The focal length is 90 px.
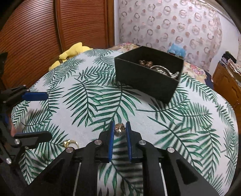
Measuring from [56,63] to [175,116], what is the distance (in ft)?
2.335

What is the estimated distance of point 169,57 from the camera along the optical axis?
0.658ft

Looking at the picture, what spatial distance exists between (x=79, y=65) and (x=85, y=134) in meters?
0.243

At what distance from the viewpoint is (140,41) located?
174.3 cm

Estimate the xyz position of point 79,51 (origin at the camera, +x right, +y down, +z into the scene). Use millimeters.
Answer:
(-297, -365, 563)

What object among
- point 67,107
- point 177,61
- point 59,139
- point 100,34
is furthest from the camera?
point 100,34

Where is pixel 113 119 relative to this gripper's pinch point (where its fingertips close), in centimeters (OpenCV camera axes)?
(-1.1, -0.8, 1.6)

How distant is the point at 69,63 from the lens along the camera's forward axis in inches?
11.92

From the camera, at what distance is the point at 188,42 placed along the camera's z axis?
1179 mm

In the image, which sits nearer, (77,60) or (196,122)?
(196,122)

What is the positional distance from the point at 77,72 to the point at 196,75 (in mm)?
1196

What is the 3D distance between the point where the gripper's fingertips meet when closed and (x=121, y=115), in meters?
0.026

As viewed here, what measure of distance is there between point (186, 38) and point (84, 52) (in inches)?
77.14

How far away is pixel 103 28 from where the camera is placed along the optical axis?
3.163 ft

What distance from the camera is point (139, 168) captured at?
0.095 meters

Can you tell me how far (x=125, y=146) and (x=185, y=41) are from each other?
2117 mm

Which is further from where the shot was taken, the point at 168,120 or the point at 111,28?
the point at 111,28

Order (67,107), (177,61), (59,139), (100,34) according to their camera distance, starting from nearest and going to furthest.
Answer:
(59,139), (67,107), (177,61), (100,34)

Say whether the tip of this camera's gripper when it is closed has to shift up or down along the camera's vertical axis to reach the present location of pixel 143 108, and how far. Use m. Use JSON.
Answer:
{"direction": "up", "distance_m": 0.025}

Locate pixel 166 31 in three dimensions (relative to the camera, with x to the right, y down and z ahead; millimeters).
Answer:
(931, -1419, 1301)

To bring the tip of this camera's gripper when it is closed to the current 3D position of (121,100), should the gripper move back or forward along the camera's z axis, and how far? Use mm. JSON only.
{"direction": "forward", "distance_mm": 42}

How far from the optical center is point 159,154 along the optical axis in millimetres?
65

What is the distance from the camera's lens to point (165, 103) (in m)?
0.162

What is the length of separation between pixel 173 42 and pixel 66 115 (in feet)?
6.947

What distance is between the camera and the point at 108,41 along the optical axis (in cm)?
117.9

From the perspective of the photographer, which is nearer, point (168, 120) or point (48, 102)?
point (168, 120)

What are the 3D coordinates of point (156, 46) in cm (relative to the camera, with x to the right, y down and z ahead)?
(78.9, -121.3, 164.7)
